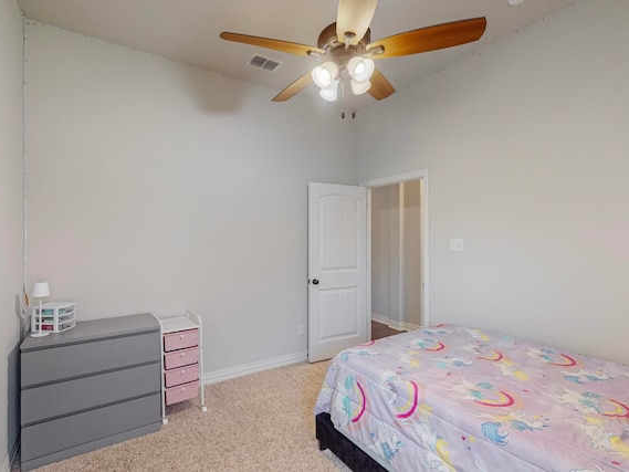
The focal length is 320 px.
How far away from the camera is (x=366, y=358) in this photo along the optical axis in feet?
6.21

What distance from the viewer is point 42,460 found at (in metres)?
1.97

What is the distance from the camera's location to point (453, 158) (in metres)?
2.89

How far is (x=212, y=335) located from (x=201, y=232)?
98cm

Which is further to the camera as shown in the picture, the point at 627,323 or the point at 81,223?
the point at 81,223

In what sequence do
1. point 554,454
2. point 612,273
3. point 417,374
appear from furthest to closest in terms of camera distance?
point 612,273
point 417,374
point 554,454

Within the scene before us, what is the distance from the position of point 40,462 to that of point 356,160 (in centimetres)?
380

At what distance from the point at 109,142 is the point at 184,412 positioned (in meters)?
2.23

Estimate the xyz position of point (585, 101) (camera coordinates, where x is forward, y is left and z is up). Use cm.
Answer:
(209, -180, 89)

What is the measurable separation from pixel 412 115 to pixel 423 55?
2.00 ft

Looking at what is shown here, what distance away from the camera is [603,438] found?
1142mm

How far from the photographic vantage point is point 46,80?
241 centimetres

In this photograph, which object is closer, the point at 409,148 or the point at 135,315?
the point at 135,315

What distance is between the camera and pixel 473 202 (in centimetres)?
275

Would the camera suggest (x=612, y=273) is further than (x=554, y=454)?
Yes

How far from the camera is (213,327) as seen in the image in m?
3.06

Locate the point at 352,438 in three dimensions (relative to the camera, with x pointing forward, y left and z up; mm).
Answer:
(1805, -214, -1141)

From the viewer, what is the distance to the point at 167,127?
9.37 ft

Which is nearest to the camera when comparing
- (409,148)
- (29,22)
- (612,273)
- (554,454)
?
(554,454)

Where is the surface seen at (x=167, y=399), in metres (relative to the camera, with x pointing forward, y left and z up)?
(2.45, 1.11, -1.24)

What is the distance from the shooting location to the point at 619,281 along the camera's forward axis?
1.95 metres

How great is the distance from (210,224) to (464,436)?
2.54 meters

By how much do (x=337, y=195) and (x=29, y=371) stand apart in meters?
2.94
